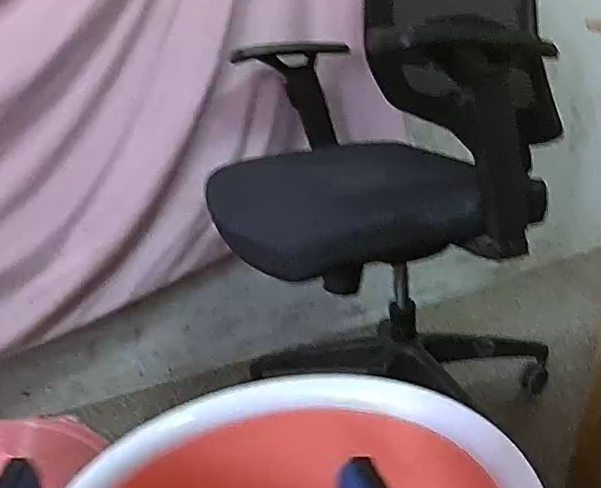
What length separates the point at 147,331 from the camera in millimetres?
1162

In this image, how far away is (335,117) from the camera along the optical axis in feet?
3.47

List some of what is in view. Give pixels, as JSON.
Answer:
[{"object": "black office chair", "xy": [402, 163]}]

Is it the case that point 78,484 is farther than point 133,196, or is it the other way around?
point 133,196

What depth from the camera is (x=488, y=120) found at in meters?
0.54

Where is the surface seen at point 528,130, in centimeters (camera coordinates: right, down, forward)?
(30.5, -15.7, 65.6)

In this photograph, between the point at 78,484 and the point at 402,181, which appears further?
the point at 402,181

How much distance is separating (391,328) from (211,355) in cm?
49.6

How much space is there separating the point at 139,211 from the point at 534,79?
731mm

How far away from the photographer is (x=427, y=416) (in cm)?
30.8

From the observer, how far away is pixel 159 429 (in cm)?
32.5

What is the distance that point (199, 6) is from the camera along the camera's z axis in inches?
37.84

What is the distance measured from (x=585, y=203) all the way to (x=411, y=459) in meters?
1.52

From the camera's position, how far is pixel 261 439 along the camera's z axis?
34.0cm

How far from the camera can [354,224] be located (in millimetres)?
571

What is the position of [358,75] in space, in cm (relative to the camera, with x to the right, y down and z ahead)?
(12.8, -34.1, 104.7)

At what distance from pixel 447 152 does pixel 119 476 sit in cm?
102.5

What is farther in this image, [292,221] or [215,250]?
[215,250]
